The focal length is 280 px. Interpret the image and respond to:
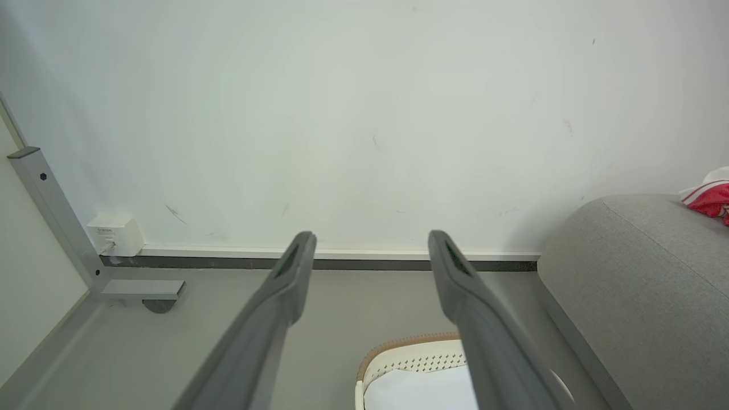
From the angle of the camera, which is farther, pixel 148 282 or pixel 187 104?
pixel 148 282

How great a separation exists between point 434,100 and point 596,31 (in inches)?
12.85

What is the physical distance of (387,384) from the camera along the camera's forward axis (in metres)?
0.467

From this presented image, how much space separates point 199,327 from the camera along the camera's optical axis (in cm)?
61.2

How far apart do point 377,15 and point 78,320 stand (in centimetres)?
85.4

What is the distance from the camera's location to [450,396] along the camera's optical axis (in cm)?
47.3

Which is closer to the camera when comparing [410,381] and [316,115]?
[410,381]

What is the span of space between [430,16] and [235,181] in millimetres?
517

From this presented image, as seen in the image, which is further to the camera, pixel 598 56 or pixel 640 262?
pixel 598 56

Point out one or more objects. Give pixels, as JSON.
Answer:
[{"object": "grey metal post", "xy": [52, 210]}]

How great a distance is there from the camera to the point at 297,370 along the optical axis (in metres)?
0.551

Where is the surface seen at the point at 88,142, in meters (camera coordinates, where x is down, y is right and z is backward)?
(-0.158, -0.582, -0.559)

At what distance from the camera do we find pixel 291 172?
62.7 cm

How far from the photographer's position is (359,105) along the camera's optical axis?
1.827 ft

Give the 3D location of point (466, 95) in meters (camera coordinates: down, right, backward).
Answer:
(-0.247, 0.207, -0.558)

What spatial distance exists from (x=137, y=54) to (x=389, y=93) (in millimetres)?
468

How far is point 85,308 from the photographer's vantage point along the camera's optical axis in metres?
0.569

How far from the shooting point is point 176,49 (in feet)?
1.586
